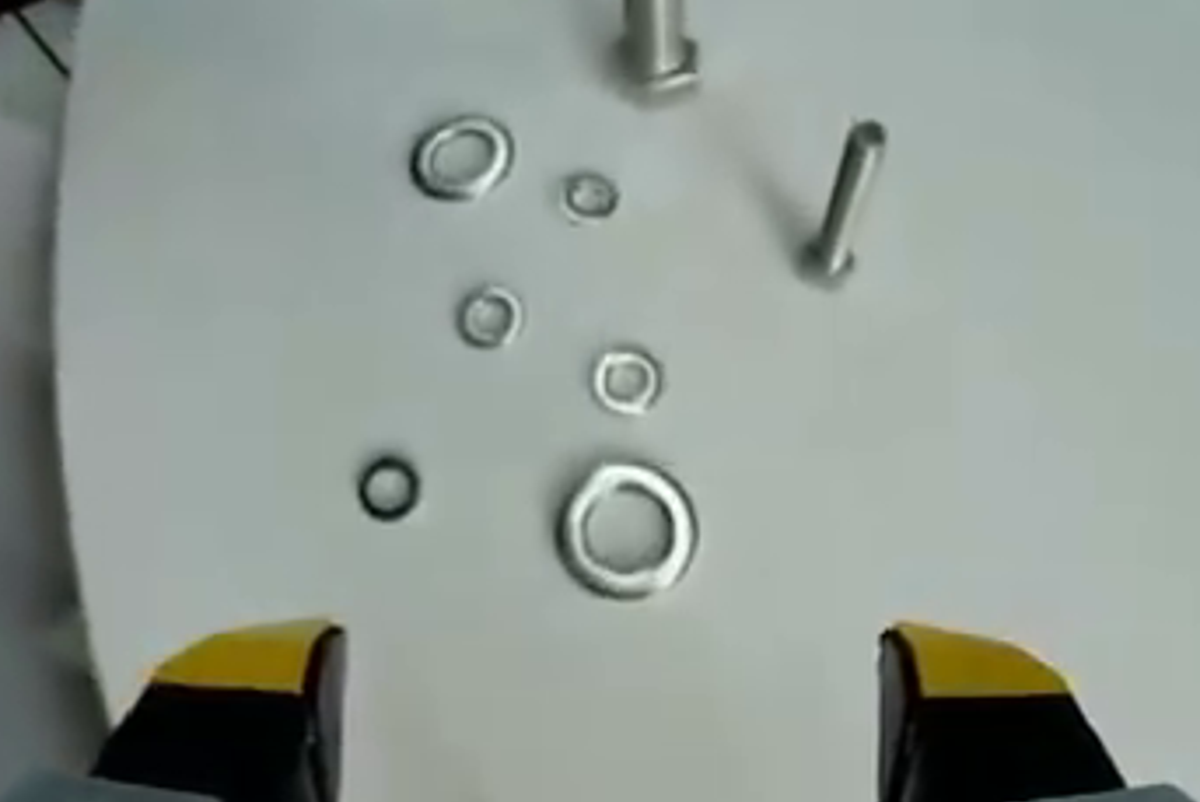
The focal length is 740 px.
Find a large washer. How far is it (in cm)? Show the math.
Location: (631, 527)
Edge pixels: (561, 530), (697, 530)
Apparent size = 697 - 561 = 136 px
Real size: about 3.5 cm
Depth = focal length * real size / apparent size = 740 * 3.5 / 136 = 19.0 cm
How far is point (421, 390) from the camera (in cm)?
20.7
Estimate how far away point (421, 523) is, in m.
0.19
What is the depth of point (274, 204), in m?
0.25
